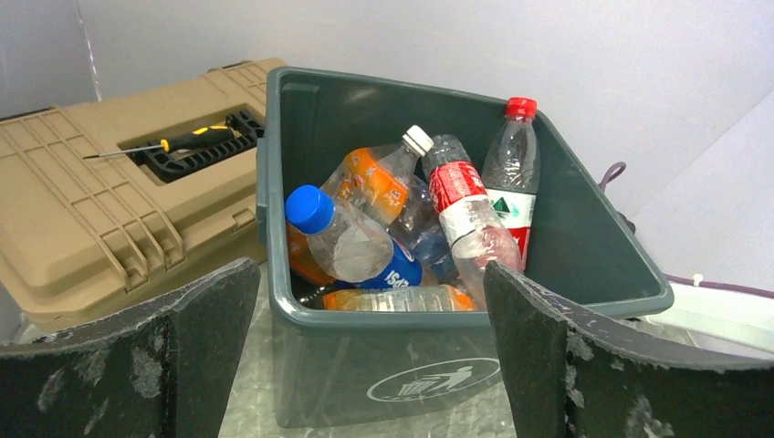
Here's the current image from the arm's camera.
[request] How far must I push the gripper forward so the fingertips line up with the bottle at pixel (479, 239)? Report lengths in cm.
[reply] 14.2 centimetres.
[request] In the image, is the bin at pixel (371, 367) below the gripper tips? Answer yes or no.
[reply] Yes.
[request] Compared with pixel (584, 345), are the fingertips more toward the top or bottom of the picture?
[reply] Top.
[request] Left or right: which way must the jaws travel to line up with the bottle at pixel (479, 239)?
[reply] Right.
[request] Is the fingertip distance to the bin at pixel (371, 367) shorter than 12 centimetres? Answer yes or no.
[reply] No.
